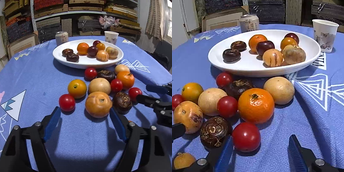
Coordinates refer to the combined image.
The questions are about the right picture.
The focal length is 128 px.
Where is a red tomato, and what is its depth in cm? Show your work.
Location: (246, 136)
Edges: (243, 122), (250, 152)
Size in the image = √((250 − 243)² + (152 − 122)²) = 31 px
True size ≈ 3.2 cm
Depth = focal length × true size / size in the image = 128 × 3.2 / 31 = 13.2 cm
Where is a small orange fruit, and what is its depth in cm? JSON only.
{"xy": [184, 160], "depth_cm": 10.7}
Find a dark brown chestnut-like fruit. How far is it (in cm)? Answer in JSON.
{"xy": [215, 132], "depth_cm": 13.0}
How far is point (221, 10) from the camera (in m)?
1.19
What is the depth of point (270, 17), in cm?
111.5
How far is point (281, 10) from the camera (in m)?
1.02
